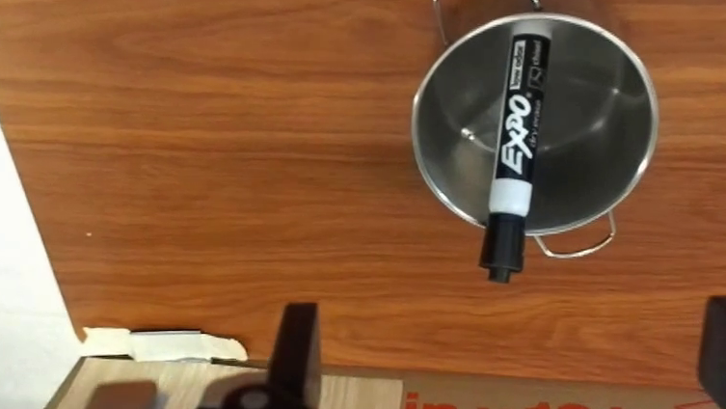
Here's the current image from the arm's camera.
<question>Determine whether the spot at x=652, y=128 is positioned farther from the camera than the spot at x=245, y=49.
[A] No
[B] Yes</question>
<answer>[A]</answer>
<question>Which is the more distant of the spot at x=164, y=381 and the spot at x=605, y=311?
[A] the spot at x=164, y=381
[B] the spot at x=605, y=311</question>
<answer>[A]</answer>
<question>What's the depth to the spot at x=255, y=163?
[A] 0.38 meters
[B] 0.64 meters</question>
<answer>[A]</answer>
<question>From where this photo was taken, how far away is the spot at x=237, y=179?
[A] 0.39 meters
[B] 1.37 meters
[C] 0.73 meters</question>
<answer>[A]</answer>
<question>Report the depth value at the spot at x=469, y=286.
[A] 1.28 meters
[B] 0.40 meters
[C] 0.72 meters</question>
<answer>[B]</answer>
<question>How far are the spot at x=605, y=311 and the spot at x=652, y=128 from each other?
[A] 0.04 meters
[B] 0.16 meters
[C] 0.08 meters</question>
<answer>[B]</answer>
